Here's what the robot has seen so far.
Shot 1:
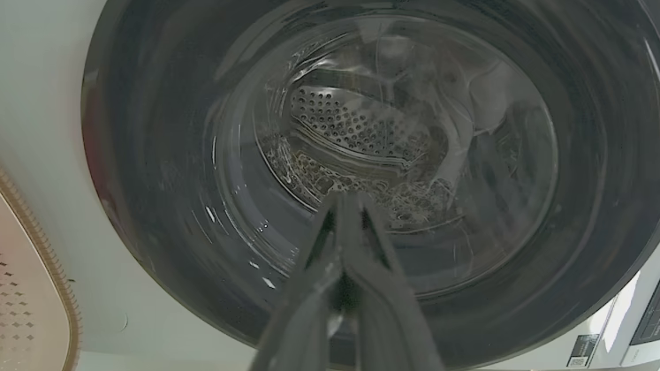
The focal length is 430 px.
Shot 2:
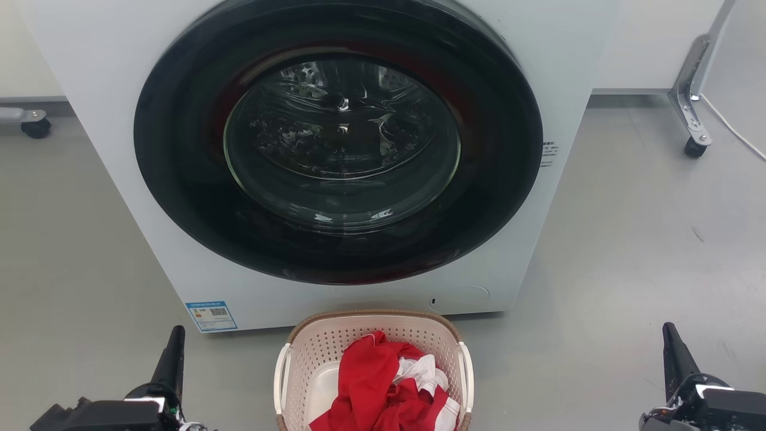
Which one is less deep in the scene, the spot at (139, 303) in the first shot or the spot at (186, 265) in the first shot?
spot at (186, 265) in the first shot
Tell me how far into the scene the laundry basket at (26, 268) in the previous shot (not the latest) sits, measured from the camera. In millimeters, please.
419
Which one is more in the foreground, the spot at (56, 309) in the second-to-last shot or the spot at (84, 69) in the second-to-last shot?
spot at (84, 69) in the second-to-last shot
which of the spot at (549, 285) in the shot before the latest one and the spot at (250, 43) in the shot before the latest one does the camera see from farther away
spot at (549, 285) in the shot before the latest one
